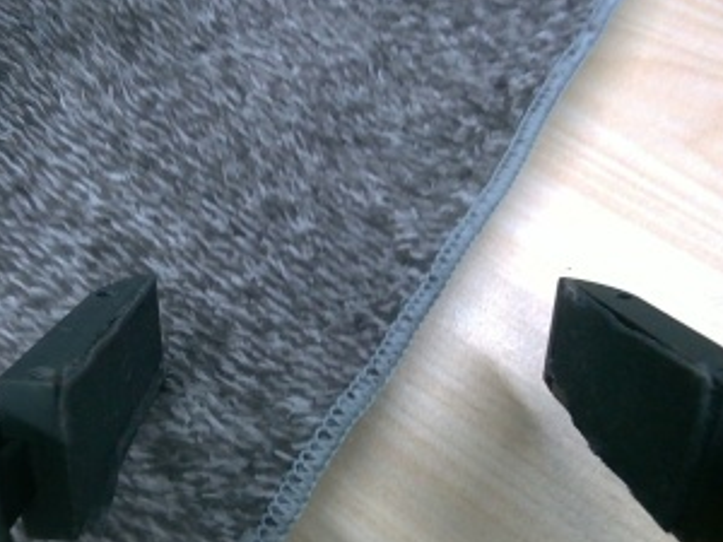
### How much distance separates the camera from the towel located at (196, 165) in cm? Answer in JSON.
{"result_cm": 10.6}

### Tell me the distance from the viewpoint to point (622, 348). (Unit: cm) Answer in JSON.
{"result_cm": 7.6}

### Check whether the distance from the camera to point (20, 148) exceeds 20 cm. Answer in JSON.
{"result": false}

